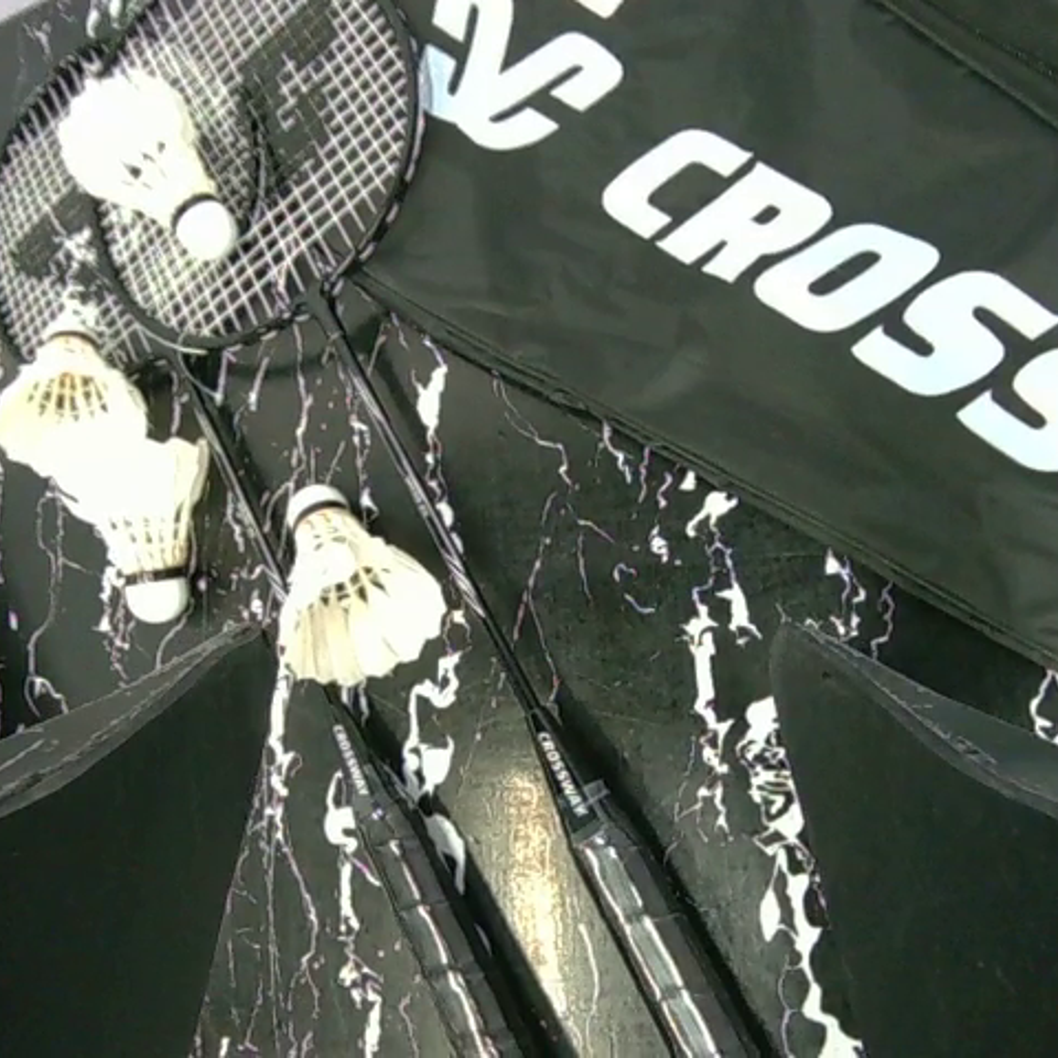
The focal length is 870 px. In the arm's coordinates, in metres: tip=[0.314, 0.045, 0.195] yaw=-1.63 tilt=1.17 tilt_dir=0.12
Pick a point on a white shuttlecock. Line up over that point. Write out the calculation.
White shuttlecock: pixel (126, 133)
Where the gripper would land: (728, 711)
Error right in the picture ~ -0.240 m
Error up in the picture ~ 0.261 m
Picture right, in the arm's axes = (cos(yaw), sin(yaw)) = (cos(-1.63), sin(-1.63)) = (-0.059, -0.998)
Picture up, in the arm's axes = (-sin(yaw), cos(yaw)) = (0.998, -0.059)
Move = error right * picture right + error up * picture up = -0.240 * (-0.059, -0.998) + 0.261 * (0.998, -0.059) = (0.275, 0.224) m
Goal = tip + move = (0.314, 0.045) + (0.275, 0.224) = (0.589, 0.269) m
Length of the move = sqrt(0.275**2 + 0.224**2) = 0.355 m
Already lined up (within 0.02 m)? 0.355 >= 0.02, so no
